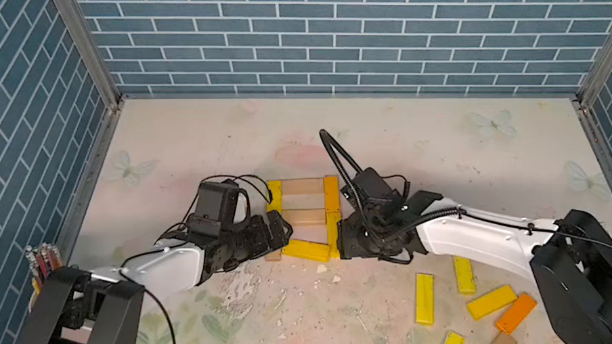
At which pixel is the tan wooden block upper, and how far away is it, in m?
(294, 191), 1.060 m
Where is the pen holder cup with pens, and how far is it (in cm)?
(44, 258), 77.4 cm
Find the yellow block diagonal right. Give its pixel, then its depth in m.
(496, 299), 0.905 m
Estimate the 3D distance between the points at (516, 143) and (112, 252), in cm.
90.1
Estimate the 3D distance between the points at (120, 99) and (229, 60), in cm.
30.5
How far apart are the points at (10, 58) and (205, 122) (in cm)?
42.4
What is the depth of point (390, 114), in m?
1.211
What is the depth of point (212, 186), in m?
0.750
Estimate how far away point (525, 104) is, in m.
1.241
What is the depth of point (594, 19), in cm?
110.9
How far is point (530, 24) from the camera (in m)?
1.108
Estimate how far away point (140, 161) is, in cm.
110.9
